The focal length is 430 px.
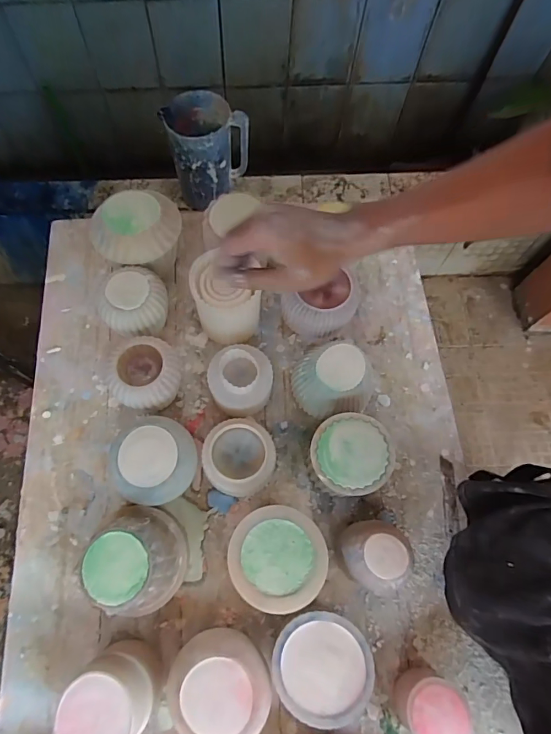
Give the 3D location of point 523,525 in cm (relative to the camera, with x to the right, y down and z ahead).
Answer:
(22.5, 14.7, 41.1)

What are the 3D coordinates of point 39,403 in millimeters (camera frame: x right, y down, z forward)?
(-338, 53, 581)

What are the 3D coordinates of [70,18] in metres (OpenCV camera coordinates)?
(-0.566, -0.953, 1.160)

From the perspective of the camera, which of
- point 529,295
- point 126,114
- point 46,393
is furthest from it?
point 529,295

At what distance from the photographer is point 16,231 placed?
123.5 centimetres

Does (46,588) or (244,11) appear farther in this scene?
(244,11)

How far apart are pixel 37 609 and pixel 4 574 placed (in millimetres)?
505

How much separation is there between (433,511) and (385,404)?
0.150 m

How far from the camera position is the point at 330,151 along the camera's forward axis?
1638mm

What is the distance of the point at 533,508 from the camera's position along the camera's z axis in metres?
0.409

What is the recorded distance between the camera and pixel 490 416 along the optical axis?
1.405 m

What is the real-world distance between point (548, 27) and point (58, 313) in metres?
1.580

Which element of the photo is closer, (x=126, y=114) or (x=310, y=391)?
(x=310, y=391)

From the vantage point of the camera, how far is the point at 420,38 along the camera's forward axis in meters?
1.312

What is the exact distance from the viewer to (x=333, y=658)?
0.424 m

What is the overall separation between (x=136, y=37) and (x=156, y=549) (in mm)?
1409

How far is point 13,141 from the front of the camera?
1.440 meters

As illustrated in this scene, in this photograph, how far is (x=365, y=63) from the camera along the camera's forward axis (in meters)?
1.362

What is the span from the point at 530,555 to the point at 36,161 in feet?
5.910

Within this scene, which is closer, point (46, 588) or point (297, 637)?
point (297, 637)

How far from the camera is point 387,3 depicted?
1227 millimetres

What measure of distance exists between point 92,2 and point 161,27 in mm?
183

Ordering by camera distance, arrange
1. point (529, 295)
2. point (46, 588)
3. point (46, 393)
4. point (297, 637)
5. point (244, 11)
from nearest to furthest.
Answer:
point (297, 637)
point (46, 588)
point (46, 393)
point (244, 11)
point (529, 295)
